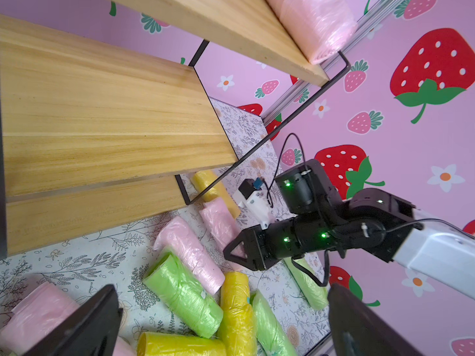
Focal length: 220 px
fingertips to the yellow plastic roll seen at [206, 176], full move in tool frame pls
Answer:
0.047 m to the left / 0.143 m down / 0.358 m forward
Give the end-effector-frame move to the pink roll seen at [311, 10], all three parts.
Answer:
0.080 m to the right / 0.120 m up / 0.186 m forward
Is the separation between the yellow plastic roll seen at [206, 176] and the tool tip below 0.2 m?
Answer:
no
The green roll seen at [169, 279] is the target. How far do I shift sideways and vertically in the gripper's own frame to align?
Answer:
0.088 m to the left / 0.199 m down
